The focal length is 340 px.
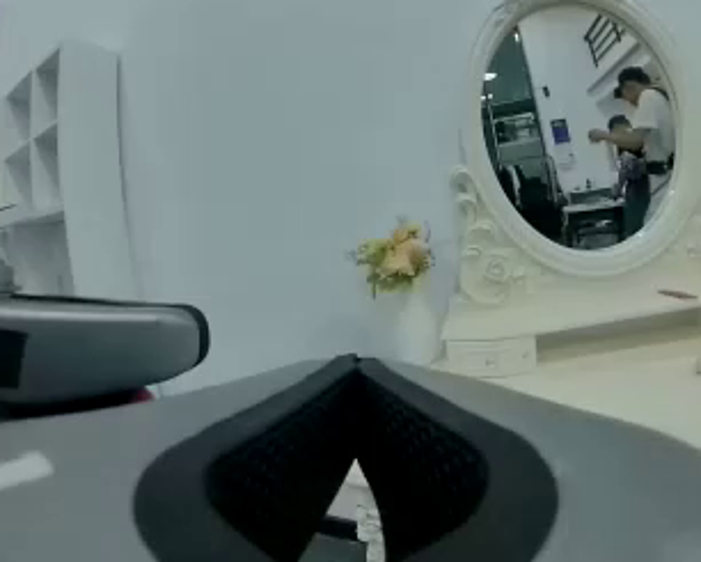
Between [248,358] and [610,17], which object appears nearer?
[610,17]

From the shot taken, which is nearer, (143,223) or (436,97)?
(436,97)

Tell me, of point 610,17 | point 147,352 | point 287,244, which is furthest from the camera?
point 287,244

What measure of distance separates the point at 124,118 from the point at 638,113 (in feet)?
5.39

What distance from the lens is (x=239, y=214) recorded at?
3.243 ft

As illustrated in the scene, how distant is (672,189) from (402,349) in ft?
2.31

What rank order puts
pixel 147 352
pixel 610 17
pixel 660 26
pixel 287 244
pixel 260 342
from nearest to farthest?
pixel 147 352 < pixel 660 26 < pixel 610 17 < pixel 287 244 < pixel 260 342

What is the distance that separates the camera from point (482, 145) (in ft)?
2.21

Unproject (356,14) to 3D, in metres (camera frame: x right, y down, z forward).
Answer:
(0.013, -0.657, 0.696)

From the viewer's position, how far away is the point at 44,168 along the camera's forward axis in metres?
1.01

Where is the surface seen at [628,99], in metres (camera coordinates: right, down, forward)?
(0.626, -0.365, 0.567)

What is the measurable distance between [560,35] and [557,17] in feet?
0.15

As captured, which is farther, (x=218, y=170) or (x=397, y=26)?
(x=218, y=170)

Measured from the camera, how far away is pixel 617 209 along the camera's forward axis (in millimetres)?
648

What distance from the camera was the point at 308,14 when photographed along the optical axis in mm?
741

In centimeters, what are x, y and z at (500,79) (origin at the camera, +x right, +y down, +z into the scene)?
(34.0, -43.4, 64.0)

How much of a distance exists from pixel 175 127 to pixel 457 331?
105.8 cm

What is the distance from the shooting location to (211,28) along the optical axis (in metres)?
0.86

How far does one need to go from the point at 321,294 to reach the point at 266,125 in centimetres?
49.7

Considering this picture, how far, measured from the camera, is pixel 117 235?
1175 millimetres

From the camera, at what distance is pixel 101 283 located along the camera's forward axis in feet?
3.68

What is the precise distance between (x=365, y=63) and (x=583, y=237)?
66.3 centimetres

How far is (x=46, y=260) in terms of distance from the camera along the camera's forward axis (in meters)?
1.12
